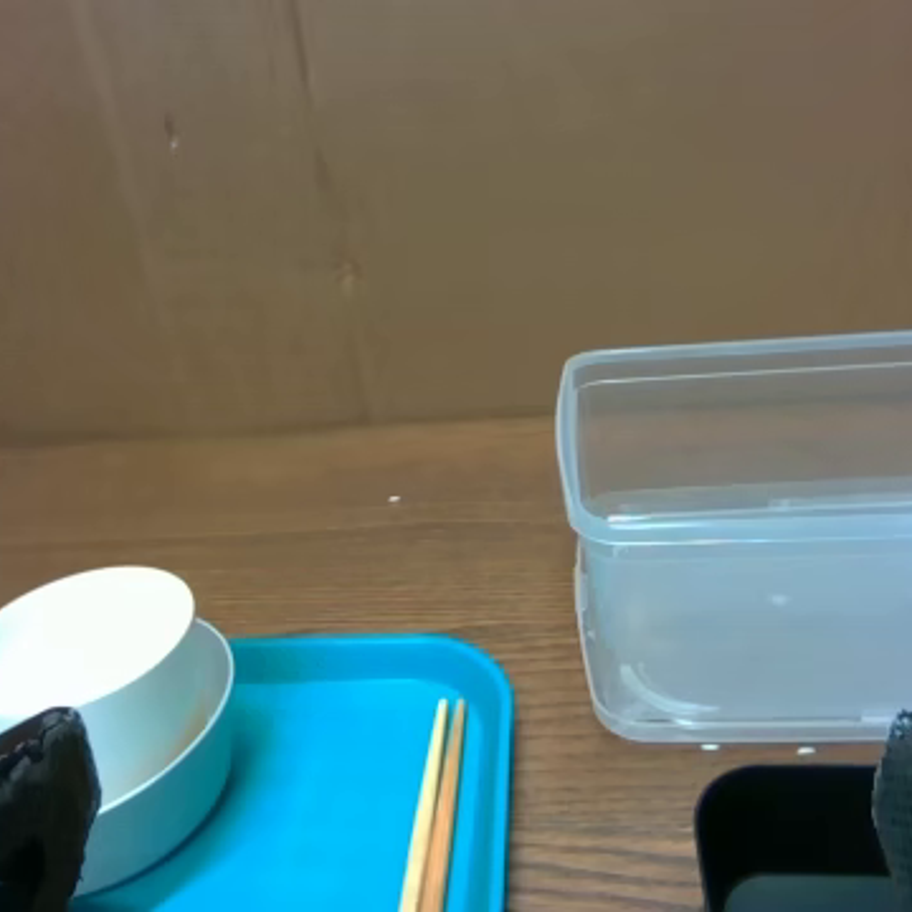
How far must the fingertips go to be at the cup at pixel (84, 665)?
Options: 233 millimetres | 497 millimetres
233 millimetres

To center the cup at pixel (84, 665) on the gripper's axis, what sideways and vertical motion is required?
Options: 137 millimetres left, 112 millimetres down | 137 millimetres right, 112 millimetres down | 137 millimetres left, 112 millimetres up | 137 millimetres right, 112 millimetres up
137 millimetres left, 112 millimetres down

